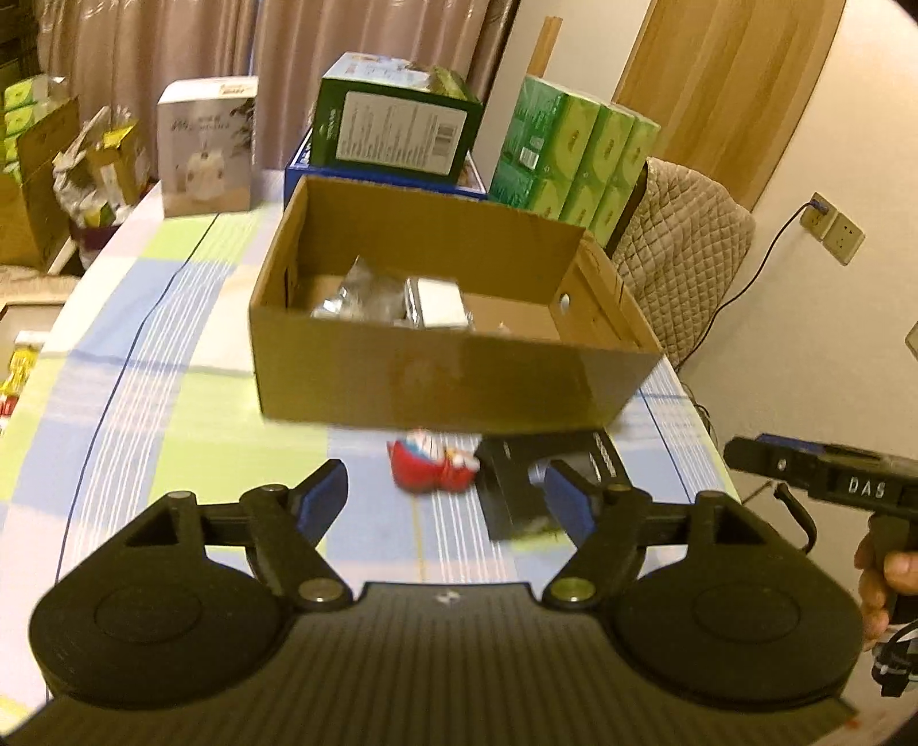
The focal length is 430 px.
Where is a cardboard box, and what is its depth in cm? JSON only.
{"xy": [578, 348], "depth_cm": 31.4}
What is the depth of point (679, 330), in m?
0.972
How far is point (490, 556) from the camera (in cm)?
31.2
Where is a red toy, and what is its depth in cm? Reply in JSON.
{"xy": [422, 465], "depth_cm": 31.3}
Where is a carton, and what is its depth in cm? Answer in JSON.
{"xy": [205, 120], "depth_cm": 41.4}
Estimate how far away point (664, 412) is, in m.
0.483
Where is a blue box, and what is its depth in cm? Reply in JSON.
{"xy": [470, 185], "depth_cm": 56.6}
